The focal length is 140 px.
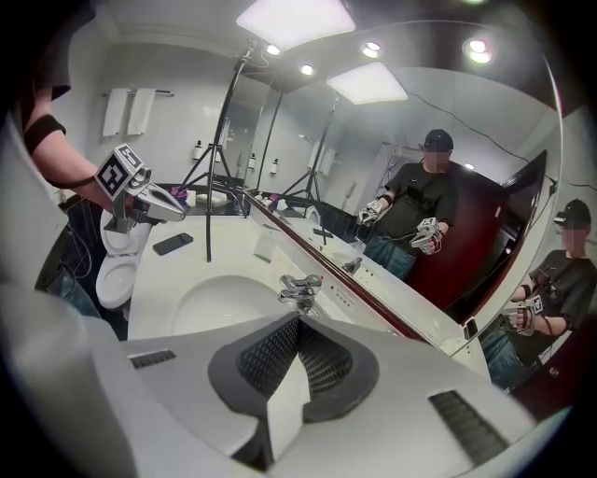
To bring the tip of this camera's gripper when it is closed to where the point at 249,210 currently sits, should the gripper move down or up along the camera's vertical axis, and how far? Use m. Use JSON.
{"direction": "up", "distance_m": 0.278}

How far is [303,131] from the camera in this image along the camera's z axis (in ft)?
4.416

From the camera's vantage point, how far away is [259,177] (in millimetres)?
1386

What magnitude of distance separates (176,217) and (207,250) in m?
0.277

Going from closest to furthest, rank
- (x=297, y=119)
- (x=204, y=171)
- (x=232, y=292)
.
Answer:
(x=232, y=292)
(x=204, y=171)
(x=297, y=119)

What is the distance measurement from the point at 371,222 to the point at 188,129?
1.541 m

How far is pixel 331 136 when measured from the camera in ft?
5.224

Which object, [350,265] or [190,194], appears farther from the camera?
[190,194]

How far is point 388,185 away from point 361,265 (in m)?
0.648

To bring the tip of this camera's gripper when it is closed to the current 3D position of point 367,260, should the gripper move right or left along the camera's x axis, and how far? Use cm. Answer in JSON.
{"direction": "right", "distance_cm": 47.1}

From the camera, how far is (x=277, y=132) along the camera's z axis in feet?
4.001

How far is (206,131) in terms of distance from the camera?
84.6 cm

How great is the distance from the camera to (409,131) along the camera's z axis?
1.154 meters

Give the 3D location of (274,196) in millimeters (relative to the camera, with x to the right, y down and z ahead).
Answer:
(-285, -504, 1513)

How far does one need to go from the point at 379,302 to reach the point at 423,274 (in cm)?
121.2

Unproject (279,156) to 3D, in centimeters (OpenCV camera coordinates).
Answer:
(-22.4, -91.6, 136.6)

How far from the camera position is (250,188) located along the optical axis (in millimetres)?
1413

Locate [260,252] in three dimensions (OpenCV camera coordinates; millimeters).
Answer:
(-169, 47, 589)

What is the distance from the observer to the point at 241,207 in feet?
2.873

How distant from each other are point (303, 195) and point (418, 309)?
5.643ft

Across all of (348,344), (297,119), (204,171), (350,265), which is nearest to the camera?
(348,344)

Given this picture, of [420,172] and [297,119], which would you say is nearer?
[420,172]

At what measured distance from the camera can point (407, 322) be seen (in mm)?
296

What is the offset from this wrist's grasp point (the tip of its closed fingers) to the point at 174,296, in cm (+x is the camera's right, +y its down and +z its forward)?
(-35.5, 10.5, 20.4)

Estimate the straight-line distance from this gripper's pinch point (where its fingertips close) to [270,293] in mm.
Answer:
393

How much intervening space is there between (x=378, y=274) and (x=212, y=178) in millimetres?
998
